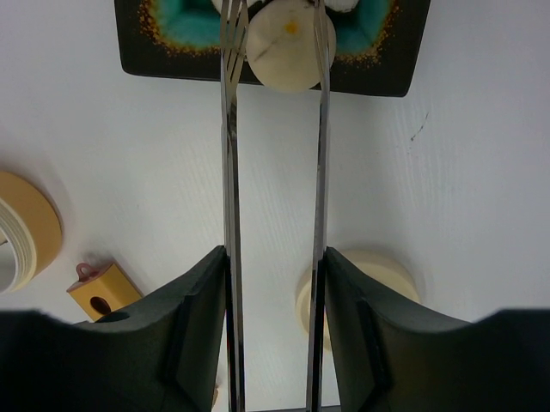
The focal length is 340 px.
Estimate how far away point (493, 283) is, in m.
0.306
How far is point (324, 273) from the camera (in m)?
0.138
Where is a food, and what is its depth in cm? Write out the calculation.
Pixel: (281, 57)
Edges: (246, 49), (313, 44)
Size in the image = √((313 - 246)² + (49 - 44)²) = 67 px
Physical size ≈ 4.4 cm
Depth = focal length · physical size / size in the image = 340 · 4.4 / 67 = 22.3 cm
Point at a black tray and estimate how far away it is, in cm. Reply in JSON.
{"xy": [381, 72], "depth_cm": 23.1}
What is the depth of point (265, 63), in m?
0.210
